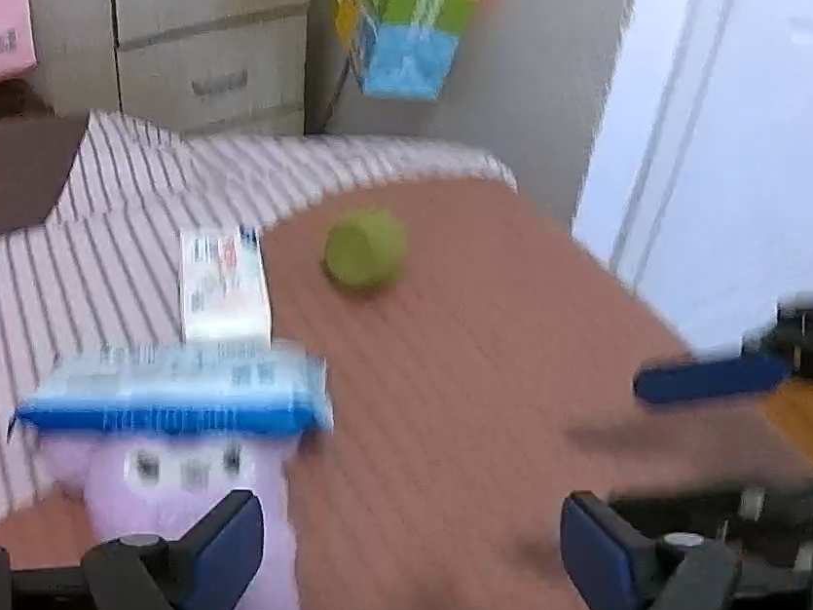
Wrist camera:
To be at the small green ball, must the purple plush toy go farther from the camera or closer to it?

Farther

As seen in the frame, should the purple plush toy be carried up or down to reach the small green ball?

Up

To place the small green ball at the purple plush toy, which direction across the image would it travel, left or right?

Left

